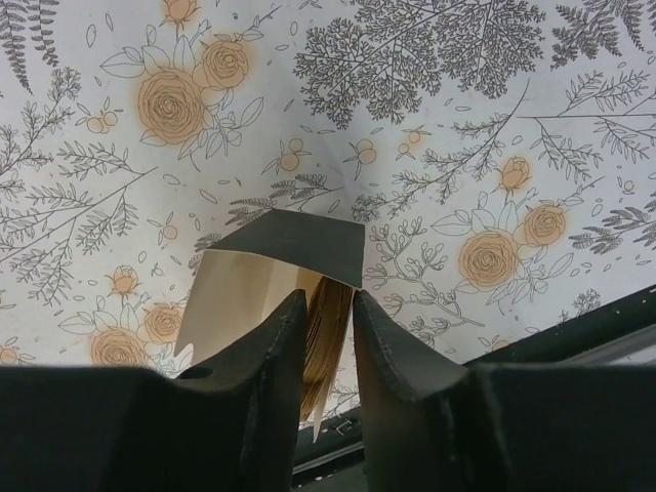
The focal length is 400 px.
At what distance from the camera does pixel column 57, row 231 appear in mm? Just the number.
257
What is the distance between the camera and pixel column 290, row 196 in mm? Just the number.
252
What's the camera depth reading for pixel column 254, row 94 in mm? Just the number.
237
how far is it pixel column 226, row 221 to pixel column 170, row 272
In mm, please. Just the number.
51
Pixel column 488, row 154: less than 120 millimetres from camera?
No
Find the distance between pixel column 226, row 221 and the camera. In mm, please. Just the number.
257
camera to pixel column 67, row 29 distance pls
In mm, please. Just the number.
229
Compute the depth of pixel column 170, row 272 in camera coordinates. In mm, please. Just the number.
264
